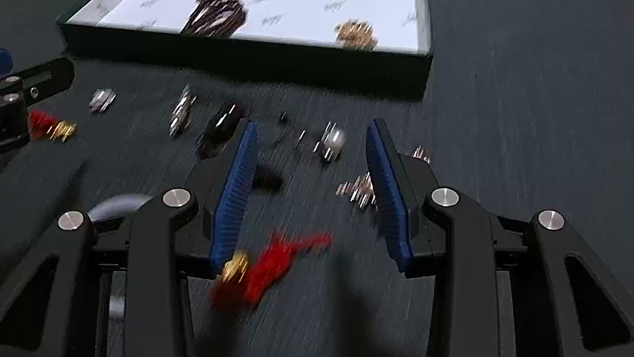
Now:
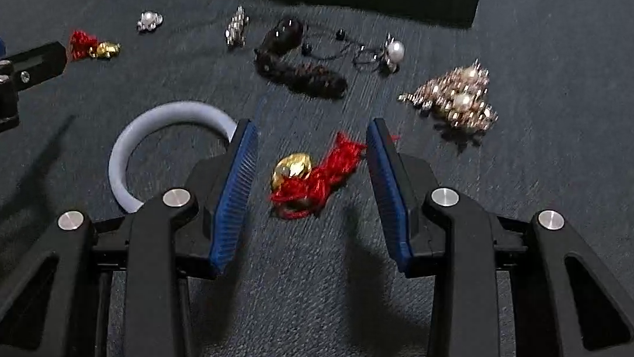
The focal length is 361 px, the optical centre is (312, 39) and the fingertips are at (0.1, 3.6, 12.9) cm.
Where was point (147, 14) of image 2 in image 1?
[99, 92]
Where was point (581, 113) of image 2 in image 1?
[538, 188]
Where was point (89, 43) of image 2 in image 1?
[47, 122]
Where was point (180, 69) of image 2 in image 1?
[129, 156]
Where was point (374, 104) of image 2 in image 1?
[312, 197]
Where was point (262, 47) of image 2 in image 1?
[204, 134]
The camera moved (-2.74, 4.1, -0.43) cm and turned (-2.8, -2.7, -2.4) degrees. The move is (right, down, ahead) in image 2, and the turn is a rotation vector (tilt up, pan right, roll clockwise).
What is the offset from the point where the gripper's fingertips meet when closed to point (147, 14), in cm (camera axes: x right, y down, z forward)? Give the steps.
Match in image 1: (99, 92)
Lens distortion: too large to triangulate
Estimated depth ~ 25.2 cm
Right of the camera ~ -12.4 cm
Down from the camera ~ -1.9 cm
Offset = (right, down, depth) - fingertips = (-12.4, -1.9, 25.2) - (0.1, 3.6, 12.9) = (-12.5, -5.5, 12.3) cm
Would the fingertips close on that exact spot? no
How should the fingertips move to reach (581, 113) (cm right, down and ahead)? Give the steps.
Match in image 1: (538, 188)
Lens distortion: too large to triangulate
Estimated depth ~ 16.7 cm
Right of the camera ~ 16.0 cm
Down from the camera ~ 4.4 cm
Offset = (right, down, depth) - fingertips = (16.0, 4.4, 16.7) - (0.1, 3.6, 12.9) = (15.9, 0.8, 3.8) cm
Would the fingertips close on that exact spot? no
